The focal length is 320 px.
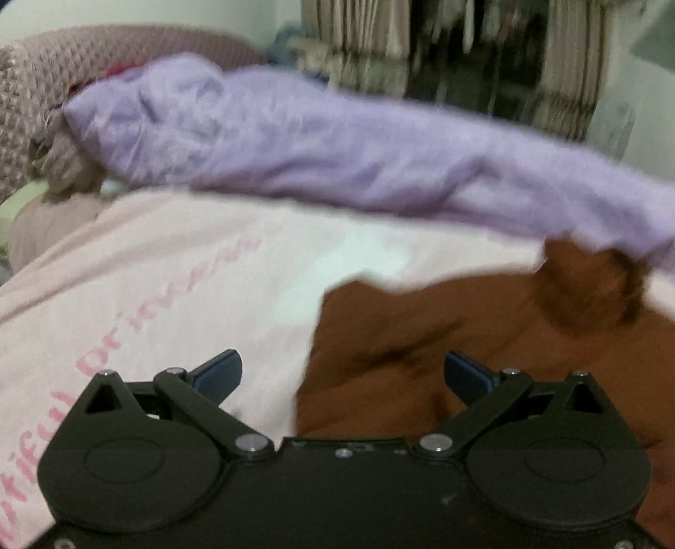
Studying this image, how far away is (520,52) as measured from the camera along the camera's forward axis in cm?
209.6

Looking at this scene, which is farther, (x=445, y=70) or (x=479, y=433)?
(x=445, y=70)

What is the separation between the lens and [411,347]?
0.161 metres

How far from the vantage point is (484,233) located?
351 millimetres

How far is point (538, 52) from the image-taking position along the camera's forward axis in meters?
1.984

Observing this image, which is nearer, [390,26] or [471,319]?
[471,319]

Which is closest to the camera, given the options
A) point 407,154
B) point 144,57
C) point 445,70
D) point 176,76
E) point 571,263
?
point 571,263

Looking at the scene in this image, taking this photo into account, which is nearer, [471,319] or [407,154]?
[471,319]

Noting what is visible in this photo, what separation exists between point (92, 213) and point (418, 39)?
9.761ft

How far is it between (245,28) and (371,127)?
190.0 centimetres

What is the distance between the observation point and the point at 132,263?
0.262 meters

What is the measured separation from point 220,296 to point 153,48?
128.9cm

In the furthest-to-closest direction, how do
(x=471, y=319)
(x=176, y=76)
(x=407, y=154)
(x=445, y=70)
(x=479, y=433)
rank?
(x=445, y=70) → (x=176, y=76) → (x=407, y=154) → (x=471, y=319) → (x=479, y=433)

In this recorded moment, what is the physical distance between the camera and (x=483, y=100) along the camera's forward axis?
8.499 feet

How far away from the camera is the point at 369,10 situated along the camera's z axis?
62.25 inches

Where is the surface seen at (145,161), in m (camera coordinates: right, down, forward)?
(-0.341, -0.199, 0.428)

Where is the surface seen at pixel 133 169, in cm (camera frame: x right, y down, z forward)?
(-37.1, -18.9, 43.2)

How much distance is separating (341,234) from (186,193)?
250 mm

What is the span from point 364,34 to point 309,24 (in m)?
0.488

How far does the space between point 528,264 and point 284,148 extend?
32.4 centimetres

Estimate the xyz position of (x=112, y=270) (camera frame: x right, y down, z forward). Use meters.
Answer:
(-0.233, -0.009, 0.250)

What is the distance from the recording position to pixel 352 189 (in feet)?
1.182

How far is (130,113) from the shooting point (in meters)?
0.453
